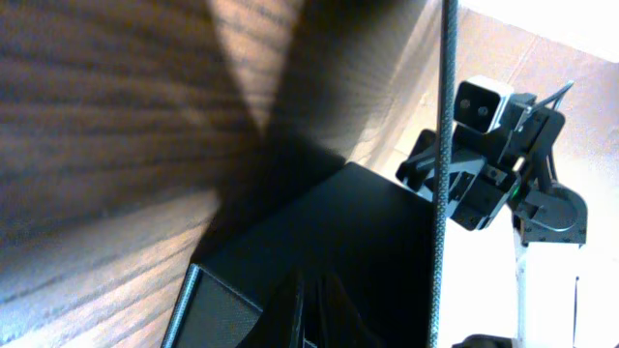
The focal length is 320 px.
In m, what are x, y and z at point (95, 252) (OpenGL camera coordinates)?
(-0.043, -0.016, -0.062)

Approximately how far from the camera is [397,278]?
5.25 inches

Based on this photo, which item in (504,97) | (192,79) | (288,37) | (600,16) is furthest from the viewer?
(600,16)

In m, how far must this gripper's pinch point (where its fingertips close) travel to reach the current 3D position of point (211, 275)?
0.032

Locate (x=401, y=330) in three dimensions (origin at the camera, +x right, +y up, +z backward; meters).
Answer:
(0.031, -0.054, -0.108)

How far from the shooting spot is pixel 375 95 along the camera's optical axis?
9.72 inches

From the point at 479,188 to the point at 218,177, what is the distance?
0.886ft

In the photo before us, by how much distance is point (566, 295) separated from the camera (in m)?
0.360

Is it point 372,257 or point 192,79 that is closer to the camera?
point 192,79

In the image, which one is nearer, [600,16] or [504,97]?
[504,97]

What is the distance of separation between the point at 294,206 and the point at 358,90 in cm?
8.2

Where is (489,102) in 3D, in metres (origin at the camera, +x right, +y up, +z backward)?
(0.154, 0.062, -0.270)

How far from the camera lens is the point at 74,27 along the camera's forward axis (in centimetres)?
3.9

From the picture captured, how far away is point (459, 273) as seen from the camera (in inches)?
37.21

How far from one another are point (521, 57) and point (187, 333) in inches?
38.59

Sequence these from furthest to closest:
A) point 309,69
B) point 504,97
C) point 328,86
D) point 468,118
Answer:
point 468,118 > point 504,97 > point 328,86 > point 309,69

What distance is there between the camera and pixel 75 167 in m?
0.049

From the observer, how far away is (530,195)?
1.107 ft

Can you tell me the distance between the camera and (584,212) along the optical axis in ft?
1.102

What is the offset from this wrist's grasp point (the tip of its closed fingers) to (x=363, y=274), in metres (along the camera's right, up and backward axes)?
(0.022, -0.007, -0.033)

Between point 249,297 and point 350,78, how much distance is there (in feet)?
0.380

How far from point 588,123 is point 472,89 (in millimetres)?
747

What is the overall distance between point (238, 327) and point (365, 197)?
12.4 centimetres

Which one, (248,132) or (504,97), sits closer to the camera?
(248,132)

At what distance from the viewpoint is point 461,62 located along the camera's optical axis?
2.833 ft

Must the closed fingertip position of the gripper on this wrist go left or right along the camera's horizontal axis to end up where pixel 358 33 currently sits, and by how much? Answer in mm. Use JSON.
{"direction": "right", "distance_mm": 21}

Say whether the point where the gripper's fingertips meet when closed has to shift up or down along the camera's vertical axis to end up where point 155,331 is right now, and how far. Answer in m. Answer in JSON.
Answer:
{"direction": "down", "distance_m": 0.019}
